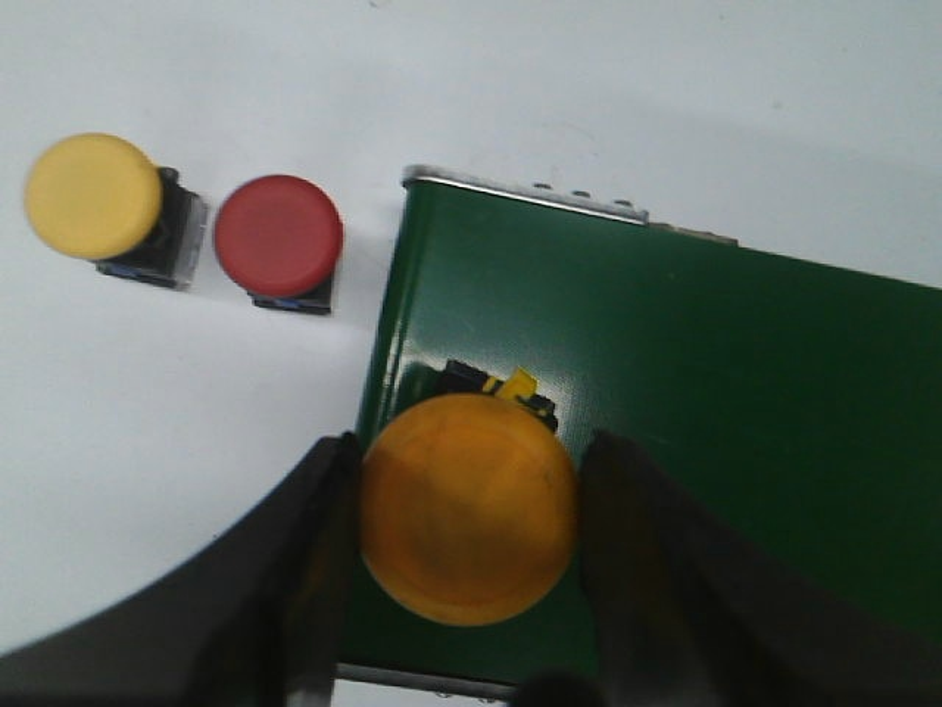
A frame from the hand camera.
depth of the red button at 280,229
(A) 22.1 cm (B) 35.5 cm
Answer:
A
How wide is the red button at 280,229 where the fingers would close on it?
(A) 2.4 cm (B) 9.2 cm (C) 3.8 cm (D) 5.9 cm
Answer:
C
Camera-to-yellow button at 93,184 range?
(A) 21.6 cm (B) 88.2 cm (C) 178.4 cm (D) 43.6 cm
Answer:
A
